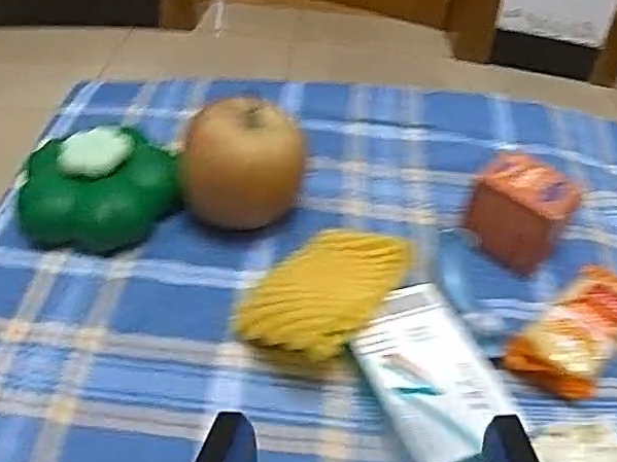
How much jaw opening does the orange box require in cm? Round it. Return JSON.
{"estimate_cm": 5}
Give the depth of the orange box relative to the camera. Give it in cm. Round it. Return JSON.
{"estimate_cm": 31}
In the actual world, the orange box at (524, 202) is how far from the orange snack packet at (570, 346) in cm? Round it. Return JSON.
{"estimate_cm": 8}
